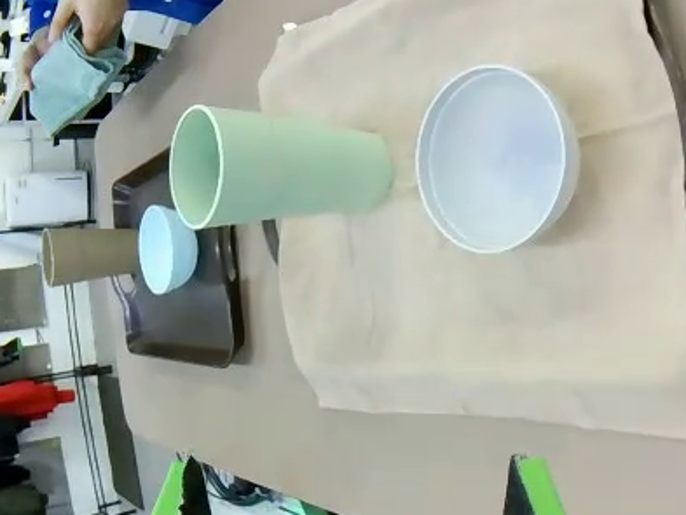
The beige mat located at column 515, row 304 appears at a camera distance of 16.3 inches.
The spot at column 541, row 28 appears at a camera distance of 15.1 inches.
The spot at column 349, row 126 appears at a camera distance of 21.4 inches.
The spot at column 266, row 278 appears at a camera distance of 27.0 inches.
The spot at column 199, row 315 appears at a camera distance of 32.5 inches.
The spot at column 498, row 203 appears at a camera distance of 16.1 inches.
The estimated distance from the spot at column 498, row 203 to the beige mat located at column 515, row 304 is 2.7 inches.
